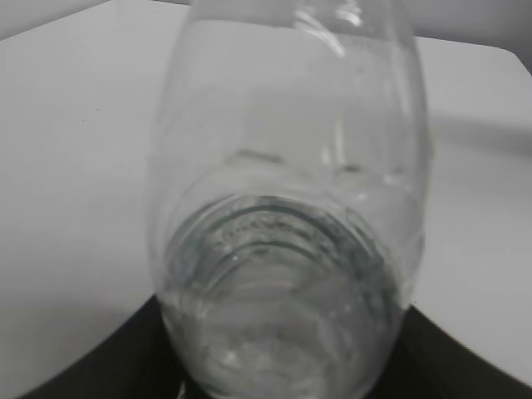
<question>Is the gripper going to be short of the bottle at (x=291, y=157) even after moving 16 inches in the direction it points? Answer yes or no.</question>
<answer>no</answer>
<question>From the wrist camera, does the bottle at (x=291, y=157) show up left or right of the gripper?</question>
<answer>Right, I think.</answer>
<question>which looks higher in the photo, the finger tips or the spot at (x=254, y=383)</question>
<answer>In the photo, the finger tips appear higher than the spot at (x=254, y=383).</answer>
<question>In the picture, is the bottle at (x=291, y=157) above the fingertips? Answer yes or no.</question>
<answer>Yes.</answer>
